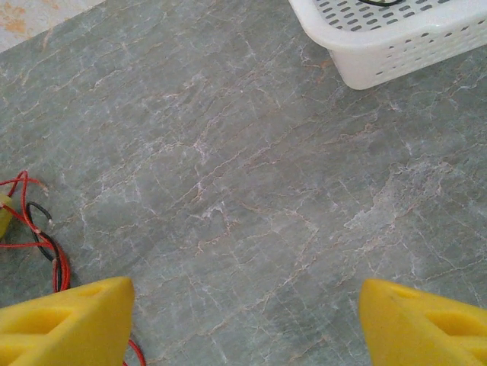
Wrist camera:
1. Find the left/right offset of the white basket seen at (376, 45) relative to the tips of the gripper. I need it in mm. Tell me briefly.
Roughly 75mm to the right.
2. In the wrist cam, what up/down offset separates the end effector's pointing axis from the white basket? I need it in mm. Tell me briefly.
Offset is 68mm up.
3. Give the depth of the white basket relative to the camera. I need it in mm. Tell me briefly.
Close to 170mm.
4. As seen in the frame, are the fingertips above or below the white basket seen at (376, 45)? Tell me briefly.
In the frame, the fingertips are below the white basket seen at (376, 45).
